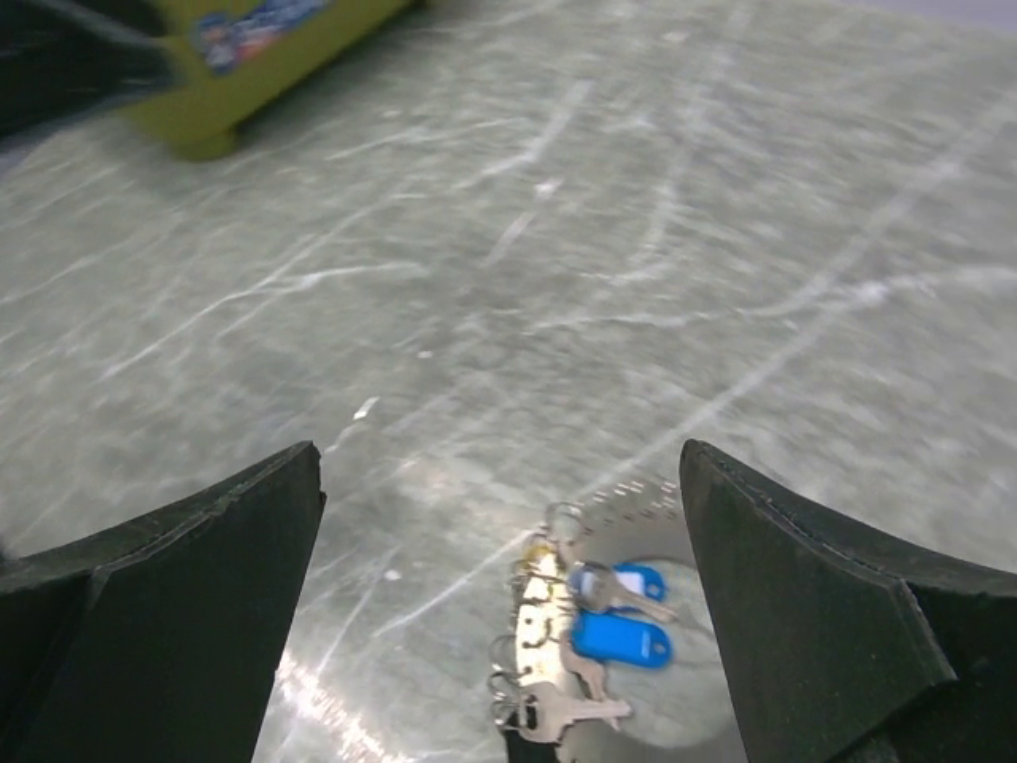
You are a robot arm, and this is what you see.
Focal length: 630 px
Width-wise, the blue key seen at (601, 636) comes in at 19mm.
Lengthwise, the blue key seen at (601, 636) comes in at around 48mm.
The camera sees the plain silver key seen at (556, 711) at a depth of 288mm.
